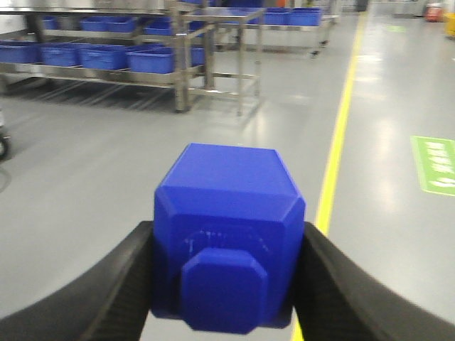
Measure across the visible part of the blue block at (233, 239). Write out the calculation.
Real size ≈ 4.4 cm
Edges: (154, 234), (300, 244)
Size in the image = sqrt((300 - 154)^2 + (244 - 234)^2) = 146 px
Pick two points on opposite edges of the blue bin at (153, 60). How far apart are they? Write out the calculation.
Real size ≈ 38.0 cm
Edges: (129, 63), (173, 59)
Size in the image = sqrt((173 - 129)^2 + (63 - 59)^2) = 44 px
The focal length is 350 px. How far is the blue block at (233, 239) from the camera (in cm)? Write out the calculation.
Distance = focal length * real size / size in the image = 350 * 4.4 / 146 = 10.5 cm
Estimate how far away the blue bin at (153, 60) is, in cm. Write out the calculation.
Distance = focal length * real size / size in the image = 350 * 38.0 / 44 = 302.3 cm
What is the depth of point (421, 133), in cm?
258.6
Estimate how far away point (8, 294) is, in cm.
136.3
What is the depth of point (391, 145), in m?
2.411
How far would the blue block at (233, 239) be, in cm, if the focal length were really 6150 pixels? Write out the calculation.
Distance = focal length * real size / size in the image = 6150 * 4.4 / 146 = 185.3 cm
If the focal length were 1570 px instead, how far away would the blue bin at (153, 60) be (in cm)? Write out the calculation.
Distance = focal length * real size / size in the image = 1570 * 38.0 / 44 = 1355.9 cm
